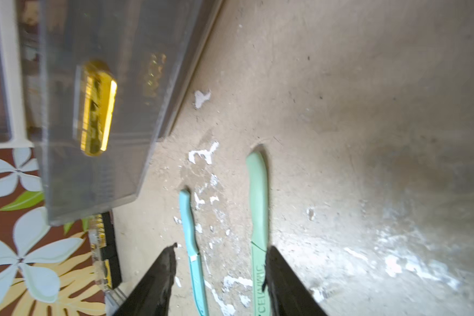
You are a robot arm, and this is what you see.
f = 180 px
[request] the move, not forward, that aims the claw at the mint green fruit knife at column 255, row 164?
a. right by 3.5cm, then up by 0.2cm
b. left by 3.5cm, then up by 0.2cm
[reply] a
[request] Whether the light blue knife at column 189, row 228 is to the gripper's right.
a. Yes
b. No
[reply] b
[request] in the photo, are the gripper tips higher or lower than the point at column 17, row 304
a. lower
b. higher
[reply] b
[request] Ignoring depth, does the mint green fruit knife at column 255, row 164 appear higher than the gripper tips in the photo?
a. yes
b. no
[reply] a
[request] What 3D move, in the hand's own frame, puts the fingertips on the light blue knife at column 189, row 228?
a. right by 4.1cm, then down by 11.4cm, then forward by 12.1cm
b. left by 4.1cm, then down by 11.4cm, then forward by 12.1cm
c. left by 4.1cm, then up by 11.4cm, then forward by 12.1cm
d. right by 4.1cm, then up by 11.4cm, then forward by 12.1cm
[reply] b
